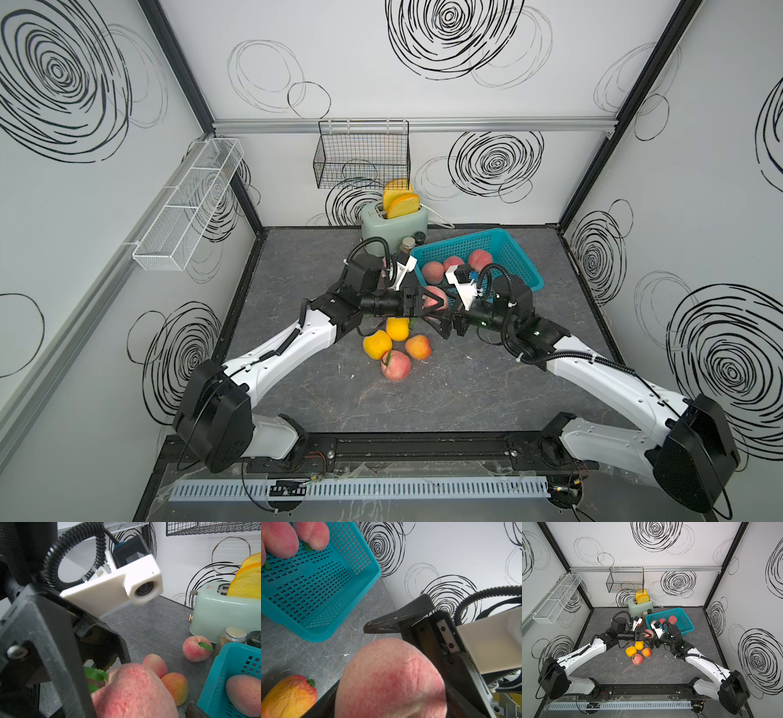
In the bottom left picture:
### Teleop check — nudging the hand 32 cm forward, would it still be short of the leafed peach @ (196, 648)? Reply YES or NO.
NO

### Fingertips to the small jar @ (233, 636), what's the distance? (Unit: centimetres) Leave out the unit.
31.6

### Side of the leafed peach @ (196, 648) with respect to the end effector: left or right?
right

